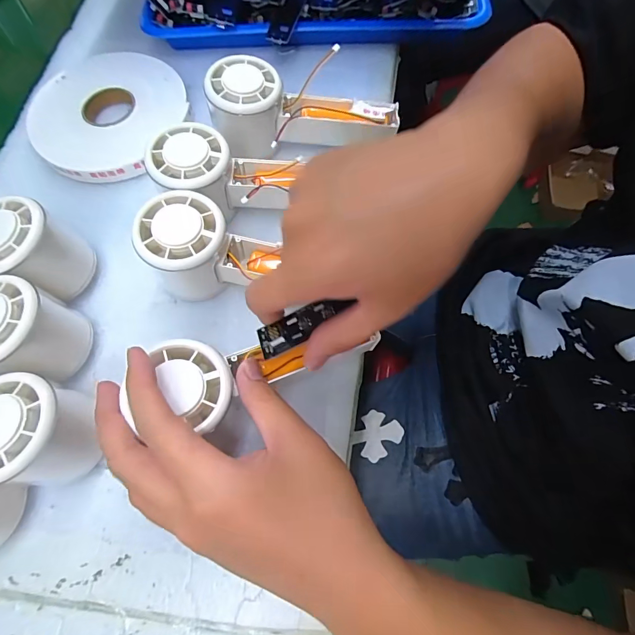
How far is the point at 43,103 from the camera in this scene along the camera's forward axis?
13.45 inches

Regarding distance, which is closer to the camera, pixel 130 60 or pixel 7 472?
pixel 7 472

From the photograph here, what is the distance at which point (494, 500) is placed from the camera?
373 mm

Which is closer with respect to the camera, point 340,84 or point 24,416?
point 24,416

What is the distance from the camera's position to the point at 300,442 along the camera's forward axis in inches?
7.61

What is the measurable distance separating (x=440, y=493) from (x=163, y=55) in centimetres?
50.5

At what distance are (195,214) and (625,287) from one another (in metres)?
0.292

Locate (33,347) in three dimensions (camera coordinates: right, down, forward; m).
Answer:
(-0.170, 0.018, 0.230)

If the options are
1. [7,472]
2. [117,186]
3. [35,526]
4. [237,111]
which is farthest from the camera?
[117,186]

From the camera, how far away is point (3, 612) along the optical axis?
0.220 meters

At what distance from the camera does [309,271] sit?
16.6 cm

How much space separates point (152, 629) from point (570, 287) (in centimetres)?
35.0

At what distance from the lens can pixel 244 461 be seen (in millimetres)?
178

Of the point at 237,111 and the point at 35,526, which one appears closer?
the point at 35,526

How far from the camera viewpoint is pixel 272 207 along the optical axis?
303mm

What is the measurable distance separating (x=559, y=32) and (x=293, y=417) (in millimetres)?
302

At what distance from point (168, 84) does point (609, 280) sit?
1.308 ft

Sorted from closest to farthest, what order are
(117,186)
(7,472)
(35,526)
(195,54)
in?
(7,472) → (35,526) → (117,186) → (195,54)

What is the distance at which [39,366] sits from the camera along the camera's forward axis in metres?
0.237

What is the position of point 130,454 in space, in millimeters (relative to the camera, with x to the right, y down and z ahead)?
(-89, 65, 182)

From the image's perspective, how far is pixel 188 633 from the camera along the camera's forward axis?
21.3 cm

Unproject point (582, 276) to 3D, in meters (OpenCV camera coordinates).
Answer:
(0.193, -0.030, 0.279)

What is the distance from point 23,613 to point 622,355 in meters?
0.400
